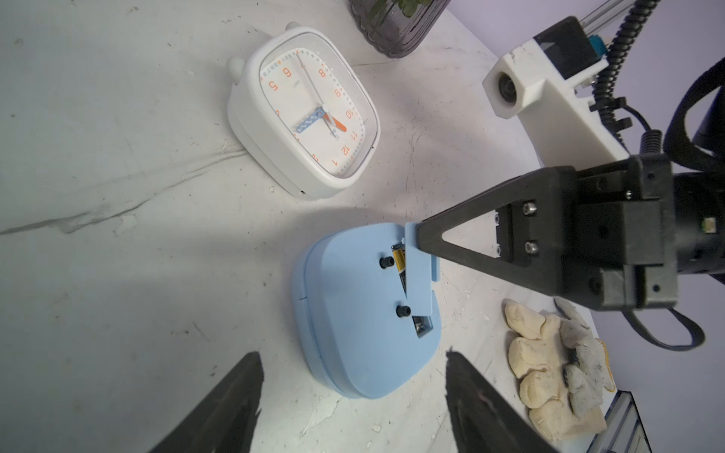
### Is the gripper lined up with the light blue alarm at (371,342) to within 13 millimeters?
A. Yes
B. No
B

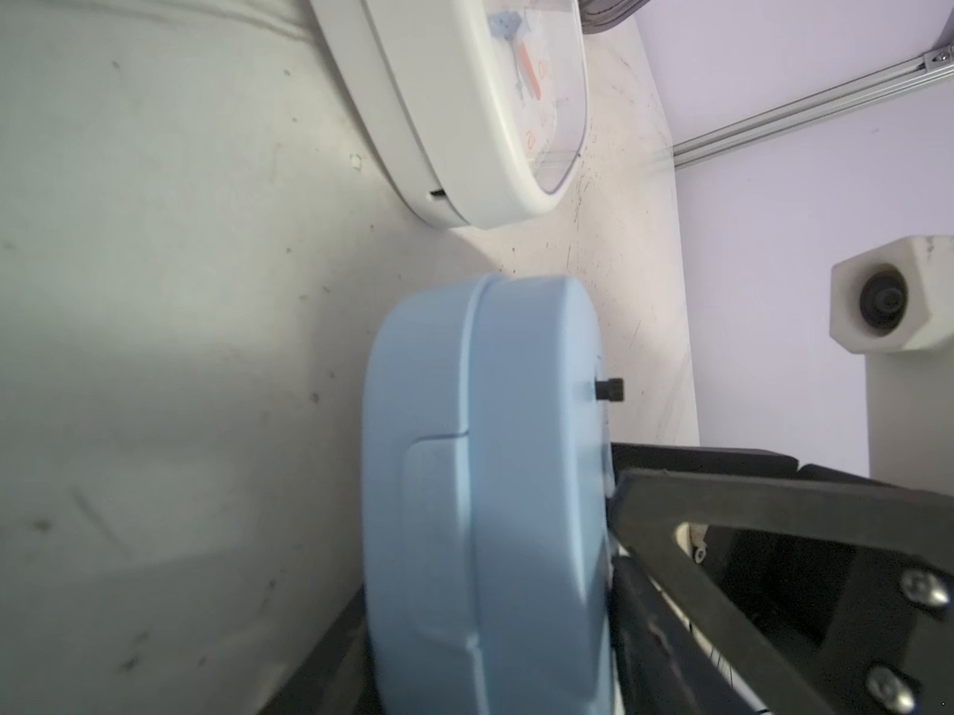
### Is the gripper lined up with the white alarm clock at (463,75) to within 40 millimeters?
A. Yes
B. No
B

